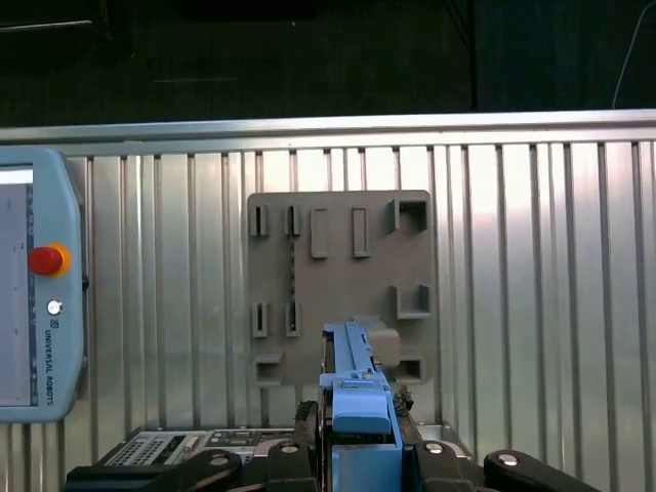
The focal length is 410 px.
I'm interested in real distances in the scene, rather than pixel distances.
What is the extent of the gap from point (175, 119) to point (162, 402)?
3.472 feet

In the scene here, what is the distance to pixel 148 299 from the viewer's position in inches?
18.28

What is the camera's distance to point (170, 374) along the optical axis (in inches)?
18.19

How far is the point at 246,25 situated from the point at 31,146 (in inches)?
41.41

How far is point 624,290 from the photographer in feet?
1.51

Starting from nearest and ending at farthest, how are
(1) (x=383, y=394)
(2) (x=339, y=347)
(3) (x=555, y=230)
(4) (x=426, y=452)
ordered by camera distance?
(4) (x=426, y=452), (1) (x=383, y=394), (2) (x=339, y=347), (3) (x=555, y=230)

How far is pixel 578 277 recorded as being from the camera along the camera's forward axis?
463mm

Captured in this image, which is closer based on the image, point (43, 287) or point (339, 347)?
point (339, 347)

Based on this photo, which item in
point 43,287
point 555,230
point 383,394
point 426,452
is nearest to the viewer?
point 426,452

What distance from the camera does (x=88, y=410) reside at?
46.2 centimetres

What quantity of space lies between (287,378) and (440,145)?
31.9 centimetres

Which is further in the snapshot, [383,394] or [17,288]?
[17,288]

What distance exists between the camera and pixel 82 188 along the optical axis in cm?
46.4

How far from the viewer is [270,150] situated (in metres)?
0.47

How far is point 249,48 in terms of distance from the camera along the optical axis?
128.6 cm

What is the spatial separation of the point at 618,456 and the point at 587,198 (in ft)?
0.97

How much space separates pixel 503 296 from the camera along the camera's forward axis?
46.3 centimetres

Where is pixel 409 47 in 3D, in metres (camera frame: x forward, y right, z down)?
(1.285, 0.264, -0.650)

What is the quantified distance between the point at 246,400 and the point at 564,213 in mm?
422

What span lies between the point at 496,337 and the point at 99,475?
412mm

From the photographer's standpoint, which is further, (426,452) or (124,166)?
(124,166)

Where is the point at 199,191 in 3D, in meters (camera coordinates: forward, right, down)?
(0.465, -0.146, -0.069)

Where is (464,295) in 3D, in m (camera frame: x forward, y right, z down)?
(0.464, 0.158, 0.050)
